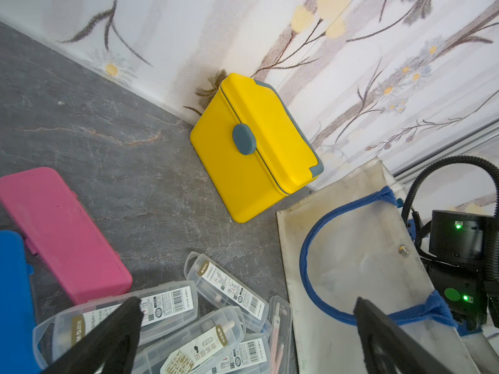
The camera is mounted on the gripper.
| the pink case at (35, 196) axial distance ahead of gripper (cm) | 12 |
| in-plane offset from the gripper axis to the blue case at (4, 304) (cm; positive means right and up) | -20, -7 |
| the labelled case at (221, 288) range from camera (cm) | 28 |
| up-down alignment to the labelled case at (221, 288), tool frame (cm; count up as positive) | -15 |
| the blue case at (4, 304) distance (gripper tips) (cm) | 21 |
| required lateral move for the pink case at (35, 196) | left |
